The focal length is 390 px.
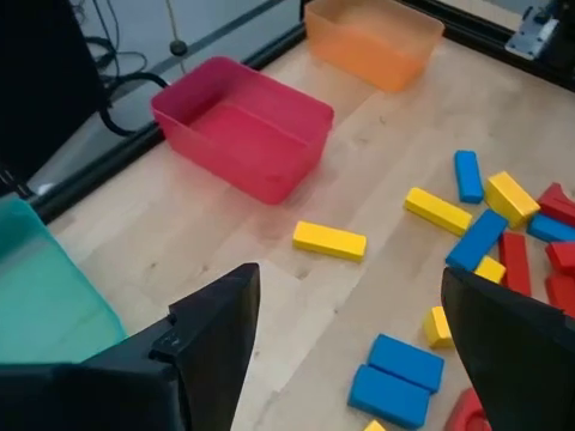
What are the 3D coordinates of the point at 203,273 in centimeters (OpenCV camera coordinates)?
(-8.4, 5.8, 39.7)

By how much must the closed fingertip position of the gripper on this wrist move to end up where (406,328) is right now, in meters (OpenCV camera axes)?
(0.098, 0.090, 0.259)

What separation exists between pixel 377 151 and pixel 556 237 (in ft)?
0.76

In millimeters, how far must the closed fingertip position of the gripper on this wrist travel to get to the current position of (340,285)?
291

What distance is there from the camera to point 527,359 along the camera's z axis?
0.219 ft

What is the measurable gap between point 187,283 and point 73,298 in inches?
4.09

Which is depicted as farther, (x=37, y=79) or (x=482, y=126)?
(x=37, y=79)

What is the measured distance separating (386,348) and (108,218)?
316mm

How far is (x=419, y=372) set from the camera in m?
0.32

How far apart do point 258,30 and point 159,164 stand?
1.85 metres

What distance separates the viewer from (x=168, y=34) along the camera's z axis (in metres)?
2.03

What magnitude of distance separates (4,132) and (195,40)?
1025mm

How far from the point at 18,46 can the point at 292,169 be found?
130.5 centimetres

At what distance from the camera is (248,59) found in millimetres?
575

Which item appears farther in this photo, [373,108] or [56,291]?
[373,108]

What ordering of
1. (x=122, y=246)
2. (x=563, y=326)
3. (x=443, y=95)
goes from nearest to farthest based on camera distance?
(x=563, y=326) → (x=122, y=246) → (x=443, y=95)

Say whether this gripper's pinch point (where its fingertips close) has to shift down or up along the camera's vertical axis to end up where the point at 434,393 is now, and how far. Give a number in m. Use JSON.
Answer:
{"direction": "down", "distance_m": 0.128}

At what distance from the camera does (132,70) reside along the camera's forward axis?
1851 mm

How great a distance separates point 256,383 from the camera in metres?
0.34

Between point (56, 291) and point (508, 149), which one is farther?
point (508, 149)

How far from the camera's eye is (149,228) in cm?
42.6

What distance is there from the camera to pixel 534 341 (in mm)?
65

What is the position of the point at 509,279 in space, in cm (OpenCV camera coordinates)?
(23.1, 6.7, 38.6)

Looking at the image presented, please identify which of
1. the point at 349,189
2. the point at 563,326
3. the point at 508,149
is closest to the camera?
the point at 563,326

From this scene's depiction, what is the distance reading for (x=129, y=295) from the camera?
382 mm

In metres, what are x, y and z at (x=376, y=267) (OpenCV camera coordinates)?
(0.095, 0.055, 0.405)

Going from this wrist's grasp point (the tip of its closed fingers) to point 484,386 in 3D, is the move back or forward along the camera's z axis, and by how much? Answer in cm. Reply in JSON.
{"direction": "back", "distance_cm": 2.6}
